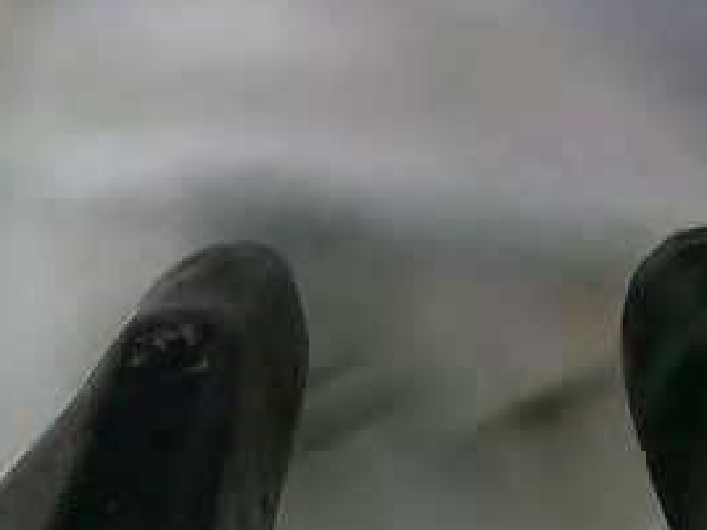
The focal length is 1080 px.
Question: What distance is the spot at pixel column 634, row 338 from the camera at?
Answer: 9.9 centimetres

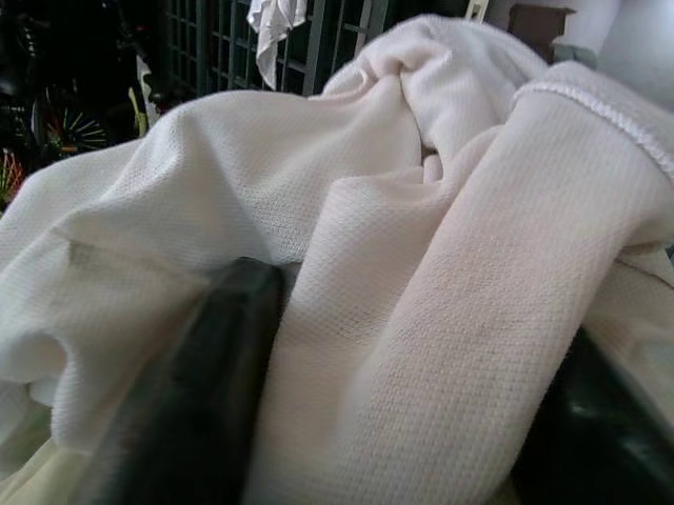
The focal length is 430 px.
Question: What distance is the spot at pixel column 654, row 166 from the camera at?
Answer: 6.5 centimetres

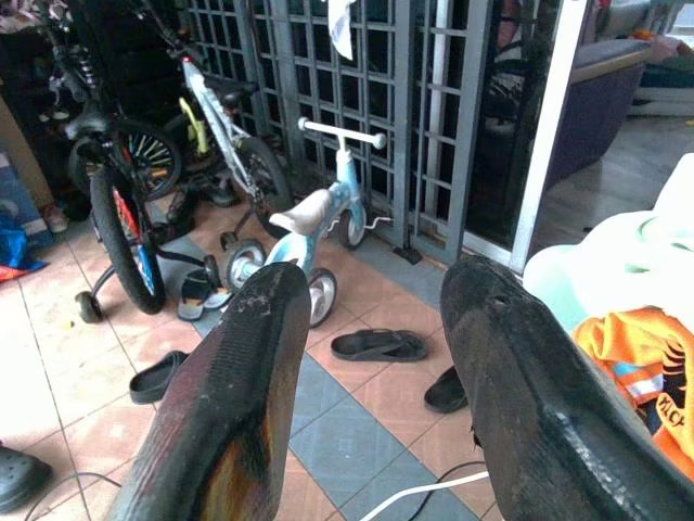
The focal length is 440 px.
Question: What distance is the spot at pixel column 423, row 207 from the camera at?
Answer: 140.8 centimetres

